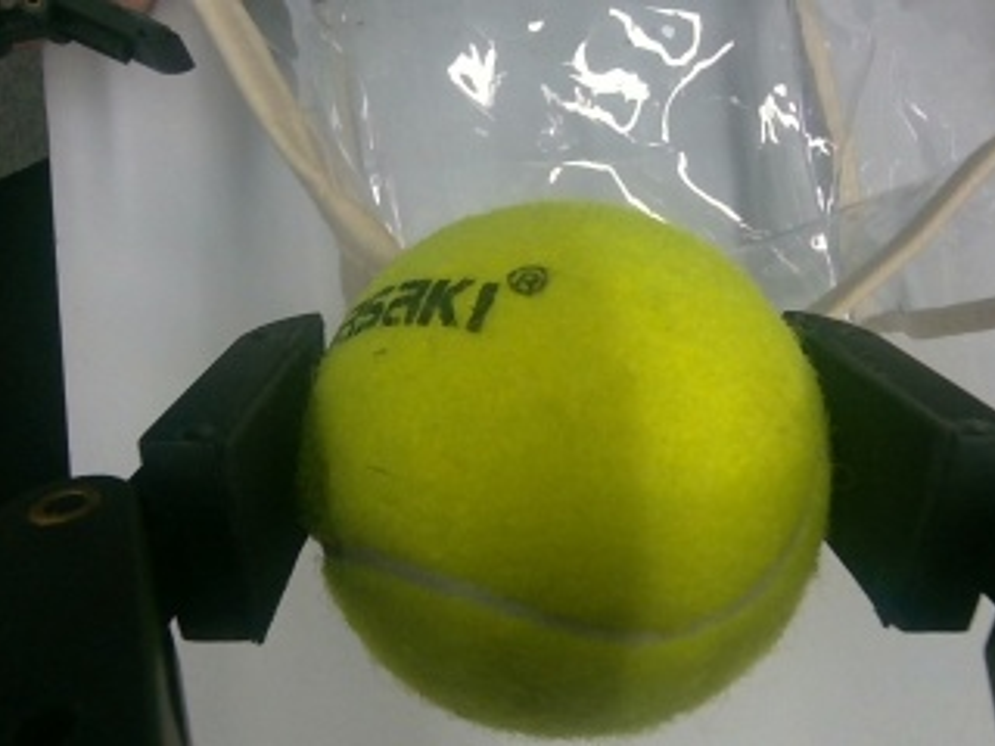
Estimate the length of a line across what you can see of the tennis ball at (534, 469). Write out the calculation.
Physical size ~ 6.2 cm
Edges: (306, 469), (828, 469)
Size in the image = 828 - 306 = 522 px
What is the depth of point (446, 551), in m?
0.069
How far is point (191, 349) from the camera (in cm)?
33.2
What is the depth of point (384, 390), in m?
0.077
